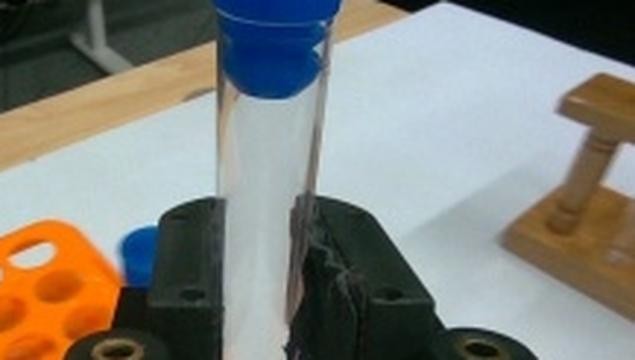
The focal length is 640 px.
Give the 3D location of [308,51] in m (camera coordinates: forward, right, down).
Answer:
(0.068, -0.001, -0.013)

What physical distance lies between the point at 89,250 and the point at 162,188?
0.384 ft

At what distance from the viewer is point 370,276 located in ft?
0.263

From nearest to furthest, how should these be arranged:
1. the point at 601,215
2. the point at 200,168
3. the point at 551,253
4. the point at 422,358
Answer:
1. the point at 422,358
2. the point at 551,253
3. the point at 601,215
4. the point at 200,168

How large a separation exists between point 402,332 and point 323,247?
0.018 m

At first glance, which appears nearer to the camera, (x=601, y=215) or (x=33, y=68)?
(x=601, y=215)

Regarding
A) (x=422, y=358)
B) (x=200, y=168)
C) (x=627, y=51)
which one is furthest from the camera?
(x=627, y=51)

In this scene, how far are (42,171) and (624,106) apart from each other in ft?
0.941

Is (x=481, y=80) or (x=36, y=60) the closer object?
(x=481, y=80)

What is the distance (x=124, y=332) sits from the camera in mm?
70

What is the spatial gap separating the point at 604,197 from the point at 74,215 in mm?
274

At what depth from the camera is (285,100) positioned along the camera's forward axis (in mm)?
70

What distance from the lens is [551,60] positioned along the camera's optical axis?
0.529m

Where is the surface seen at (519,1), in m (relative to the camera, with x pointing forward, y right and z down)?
(1.121, 0.315, -0.284)

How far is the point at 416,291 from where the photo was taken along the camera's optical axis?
0.257 ft

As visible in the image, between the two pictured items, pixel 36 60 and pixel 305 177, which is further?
pixel 36 60

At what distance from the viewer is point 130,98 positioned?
46.3cm

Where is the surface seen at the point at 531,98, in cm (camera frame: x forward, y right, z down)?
(47.3, 14.2, -5.5)

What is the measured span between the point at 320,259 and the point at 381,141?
1.071 ft

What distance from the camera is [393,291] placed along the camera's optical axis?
7.8cm

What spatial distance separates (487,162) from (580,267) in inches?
4.06

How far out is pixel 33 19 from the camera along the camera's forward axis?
77.96 inches

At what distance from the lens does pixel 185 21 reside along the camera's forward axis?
2054 mm
